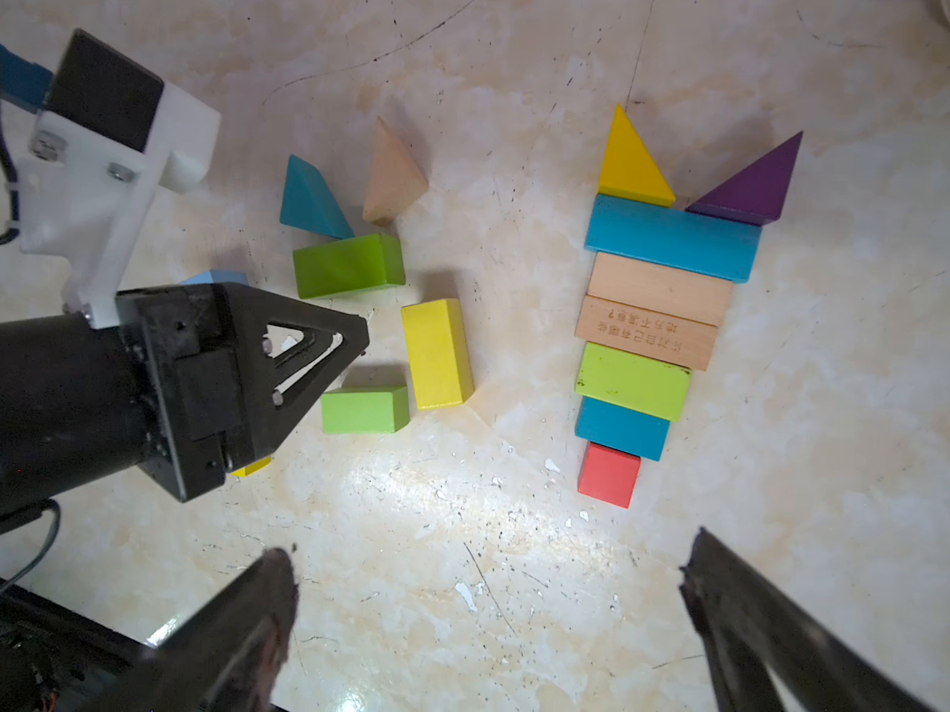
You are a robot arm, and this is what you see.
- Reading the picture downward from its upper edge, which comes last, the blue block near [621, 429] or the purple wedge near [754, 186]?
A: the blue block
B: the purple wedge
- A
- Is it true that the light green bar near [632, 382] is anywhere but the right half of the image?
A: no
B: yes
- A
